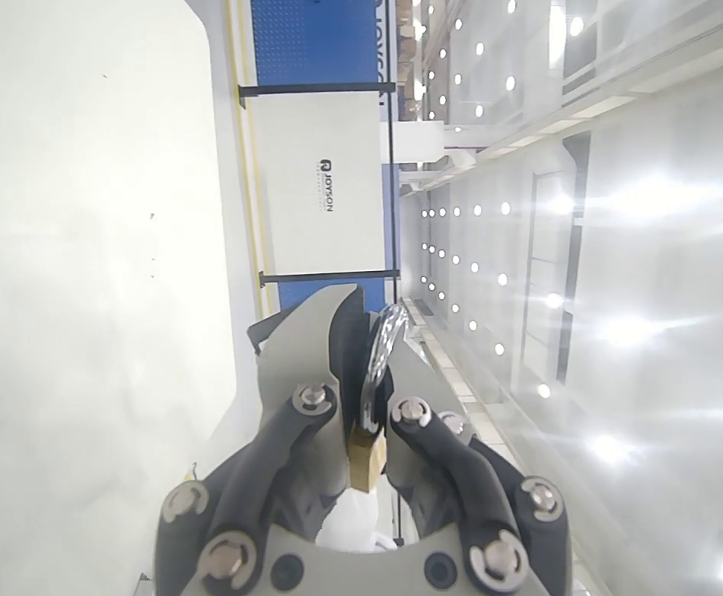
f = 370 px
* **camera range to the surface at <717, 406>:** 2.75 m
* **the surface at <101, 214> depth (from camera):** 0.32 m
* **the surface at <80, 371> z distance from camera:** 0.28 m
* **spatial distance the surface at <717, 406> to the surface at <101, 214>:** 4.16 m
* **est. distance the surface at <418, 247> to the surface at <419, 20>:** 4.40 m
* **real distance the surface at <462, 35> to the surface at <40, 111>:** 8.19 m
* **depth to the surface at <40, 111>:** 0.25 m
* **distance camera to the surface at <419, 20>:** 7.11 m
